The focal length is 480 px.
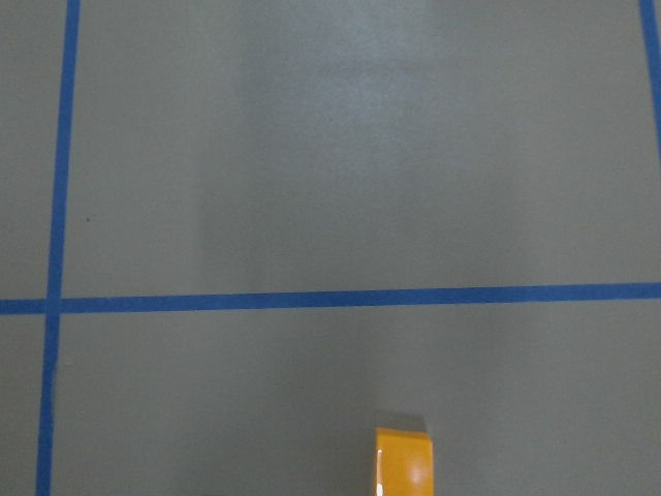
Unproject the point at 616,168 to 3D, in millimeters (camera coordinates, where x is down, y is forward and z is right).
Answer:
(-50, 306, 183)

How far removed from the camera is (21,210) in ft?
1.056

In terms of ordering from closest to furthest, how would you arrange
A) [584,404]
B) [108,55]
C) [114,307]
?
[584,404]
[114,307]
[108,55]

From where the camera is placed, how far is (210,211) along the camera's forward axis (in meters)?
0.316

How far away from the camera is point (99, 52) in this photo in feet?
1.099

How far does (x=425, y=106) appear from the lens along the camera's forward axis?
0.318 meters

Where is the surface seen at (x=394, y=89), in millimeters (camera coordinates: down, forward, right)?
(-106, 321, 42)

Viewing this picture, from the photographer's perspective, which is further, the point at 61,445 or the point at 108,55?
the point at 108,55

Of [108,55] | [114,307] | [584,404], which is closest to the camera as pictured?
[584,404]

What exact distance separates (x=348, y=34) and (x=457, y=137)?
0.339 ft

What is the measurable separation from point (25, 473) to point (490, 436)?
0.290 m

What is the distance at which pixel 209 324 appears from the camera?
1.004 feet

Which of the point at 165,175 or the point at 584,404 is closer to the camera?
the point at 584,404

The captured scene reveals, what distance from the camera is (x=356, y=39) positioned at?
0.327m

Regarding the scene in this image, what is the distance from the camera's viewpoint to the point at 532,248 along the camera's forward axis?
0.303 metres

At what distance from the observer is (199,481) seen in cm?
29.3

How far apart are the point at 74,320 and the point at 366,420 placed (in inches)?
7.79

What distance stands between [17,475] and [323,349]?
0.209m

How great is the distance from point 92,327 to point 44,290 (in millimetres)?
41

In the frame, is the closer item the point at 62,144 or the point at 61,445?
the point at 61,445

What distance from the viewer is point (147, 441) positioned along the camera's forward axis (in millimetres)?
298

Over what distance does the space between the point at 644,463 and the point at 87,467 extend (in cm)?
34.0

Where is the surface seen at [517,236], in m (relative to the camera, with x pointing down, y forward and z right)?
(-0.007, 0.304, 0.118)
